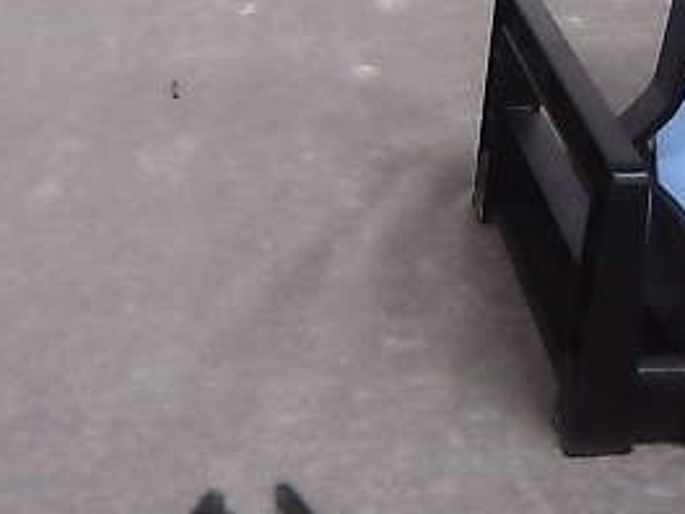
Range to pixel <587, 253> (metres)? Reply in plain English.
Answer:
Depth: 0.264m.
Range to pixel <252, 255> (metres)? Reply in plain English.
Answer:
Depth: 0.359m.
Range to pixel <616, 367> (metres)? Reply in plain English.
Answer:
Depth: 0.276m.
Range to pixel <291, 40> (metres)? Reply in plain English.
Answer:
Depth: 0.492m.
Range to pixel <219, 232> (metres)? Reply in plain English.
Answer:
Depth: 0.370m.
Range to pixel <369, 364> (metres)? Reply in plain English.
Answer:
Depth: 0.317m.
